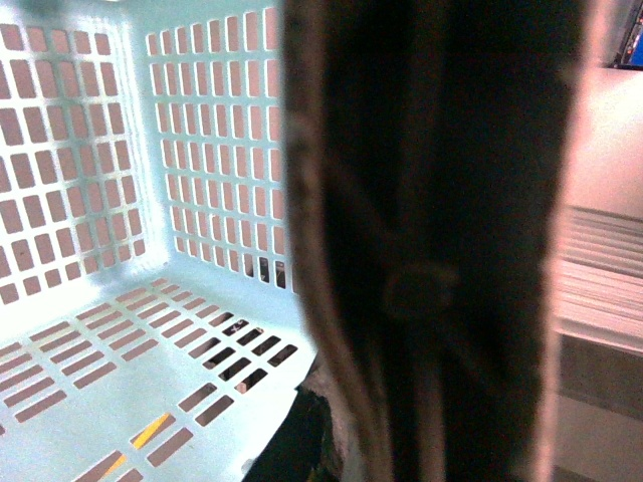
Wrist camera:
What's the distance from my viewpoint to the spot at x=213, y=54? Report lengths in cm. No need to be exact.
26 cm from the camera.
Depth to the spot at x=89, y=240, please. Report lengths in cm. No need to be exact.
It's 29 cm away.
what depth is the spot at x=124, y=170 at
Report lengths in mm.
About 301 mm.
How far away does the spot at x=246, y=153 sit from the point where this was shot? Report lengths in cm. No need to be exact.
The camera is 27 cm from the spot at x=246, y=153.
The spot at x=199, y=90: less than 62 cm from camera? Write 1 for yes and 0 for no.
1
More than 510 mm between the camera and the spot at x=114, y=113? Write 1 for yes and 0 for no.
0
